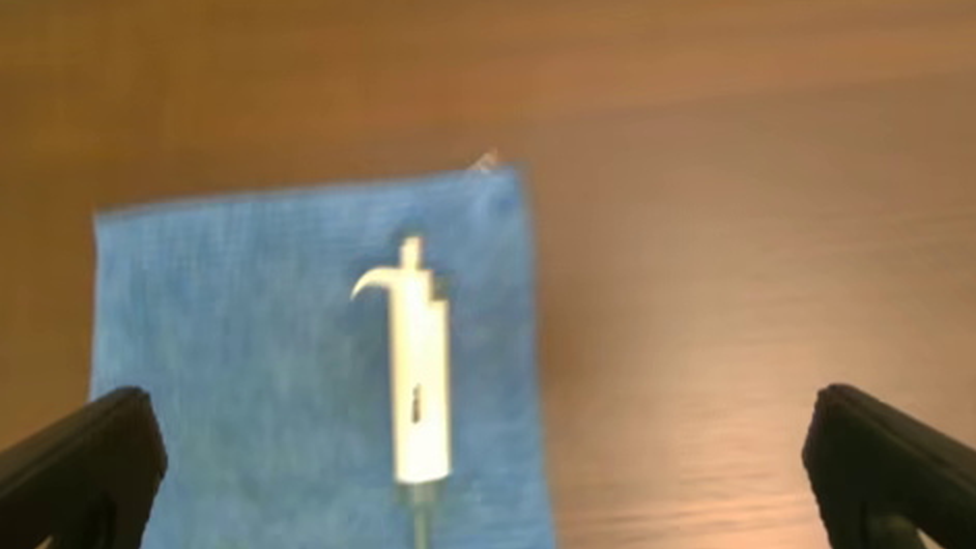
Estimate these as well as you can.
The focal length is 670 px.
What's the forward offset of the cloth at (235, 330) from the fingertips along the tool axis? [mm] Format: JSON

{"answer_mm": 261}

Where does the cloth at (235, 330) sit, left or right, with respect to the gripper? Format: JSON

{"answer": "left"}

